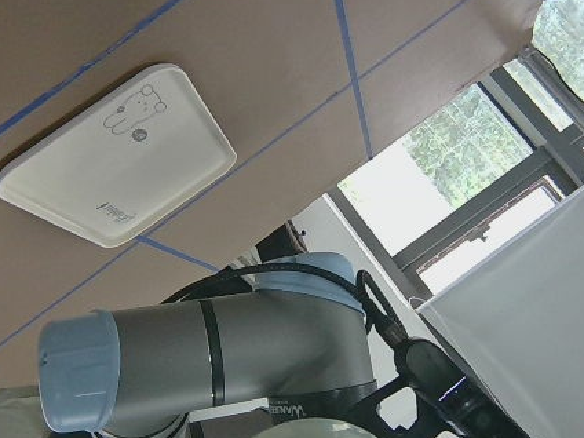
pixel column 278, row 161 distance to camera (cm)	103.8
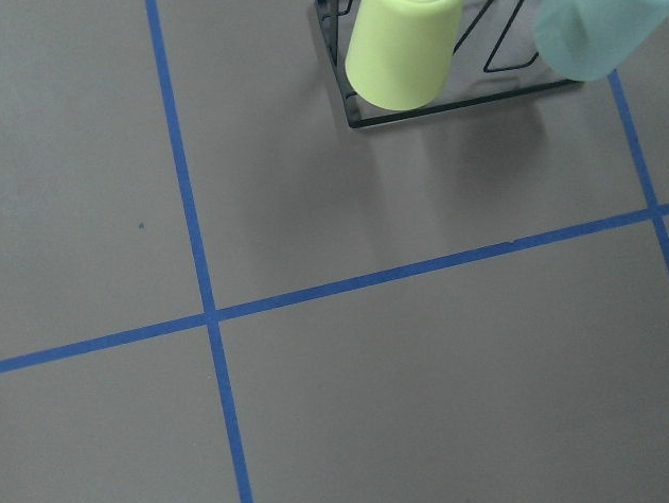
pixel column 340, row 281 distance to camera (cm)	42.9
